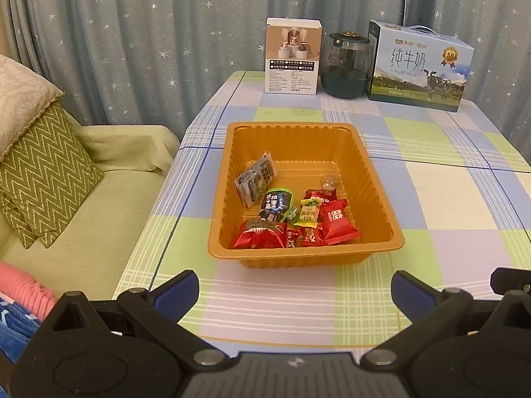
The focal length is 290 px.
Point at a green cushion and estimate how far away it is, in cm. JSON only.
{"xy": [46, 177], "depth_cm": 70.1}
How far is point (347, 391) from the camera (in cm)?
4.9
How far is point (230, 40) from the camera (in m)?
0.84
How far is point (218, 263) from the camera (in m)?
0.36
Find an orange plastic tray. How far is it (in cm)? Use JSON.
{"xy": [308, 152], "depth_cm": 50.9}
